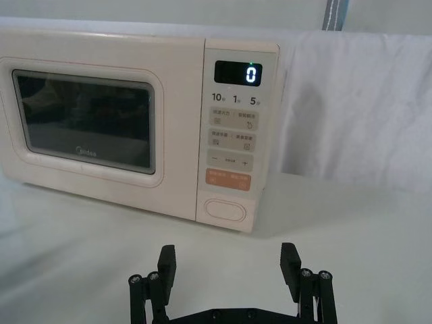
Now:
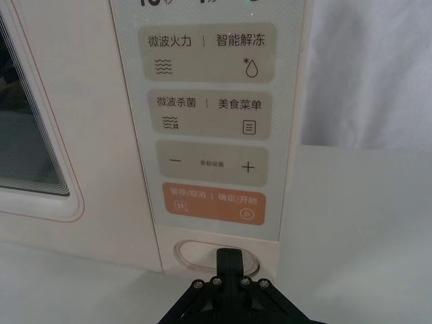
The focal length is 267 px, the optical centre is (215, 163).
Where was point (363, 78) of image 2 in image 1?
[323, 133]
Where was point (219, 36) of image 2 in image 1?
[239, 113]
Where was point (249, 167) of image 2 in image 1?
[245, 163]
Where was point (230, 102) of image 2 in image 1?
[240, 136]
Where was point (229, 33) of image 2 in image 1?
[243, 113]
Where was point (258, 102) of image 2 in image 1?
[251, 137]
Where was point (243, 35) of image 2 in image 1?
[247, 114]
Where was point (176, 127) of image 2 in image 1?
[217, 144]
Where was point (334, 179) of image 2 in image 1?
[296, 192]
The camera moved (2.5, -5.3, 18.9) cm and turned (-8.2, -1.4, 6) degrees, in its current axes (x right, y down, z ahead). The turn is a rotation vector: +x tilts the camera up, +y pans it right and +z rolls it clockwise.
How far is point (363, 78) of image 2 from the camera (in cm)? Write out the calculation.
Same point in image 1: (323, 133)
Lens distortion: small
With the camera's turn undone = (323, 133) rotated by (8.2, 1.4, -6) degrees = (328, 81)
Disparity in x = 328 - 363 = -35 px
Pixels from centre = 328 - 215 = 113 px
Depth = (focal length * move right - pixels from centre * move ahead) / disparity = (267 * 2.5 - 113 * 18.9) / (-35) = (667.5 - 2135.7) / (-35) = -1468.2 / (-35) = 41.9 cm
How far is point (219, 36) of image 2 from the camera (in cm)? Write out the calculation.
Same point in image 1: (239, 113)
Lens distortion: small
With the camera's turn undone = (239, 113) rotated by (8.2, 1.4, -6) degrees = (239, 69)
Disparity in y = 69 - 36 = 33 px
Pixels from centre = 69 - 163 = -94 px
Depth = (focal length * move down - pixels from centre * move ahead) / disparity = (267 * (-5.3) - (-94) * 18.9) / 33 = (-1415.1 - (-1776.6)) / 33 = 361.5 / 33 = 11.0 cm
